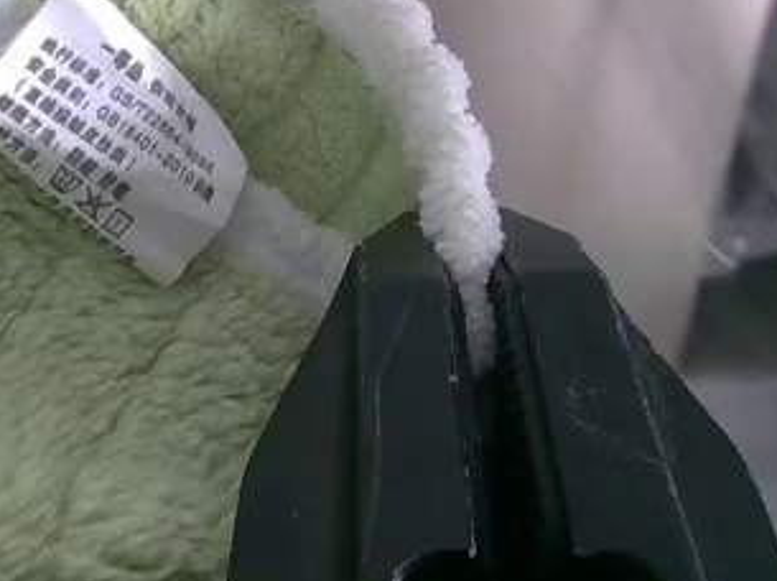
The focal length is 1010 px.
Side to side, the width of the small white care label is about 18 millimetres.
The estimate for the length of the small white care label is 28 millimetres.
